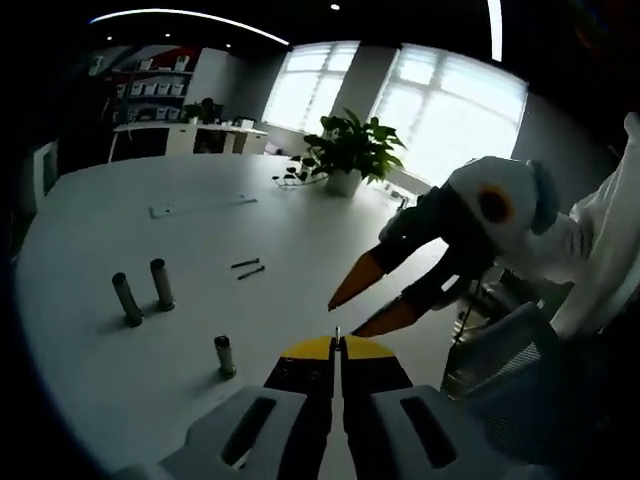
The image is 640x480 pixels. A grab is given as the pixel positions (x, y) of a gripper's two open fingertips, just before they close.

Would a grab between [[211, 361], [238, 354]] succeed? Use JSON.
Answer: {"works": true}

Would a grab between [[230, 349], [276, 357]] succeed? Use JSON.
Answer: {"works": false, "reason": "finger_hits_object"}

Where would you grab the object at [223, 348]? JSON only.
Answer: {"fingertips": [[209, 353], [241, 360]]}

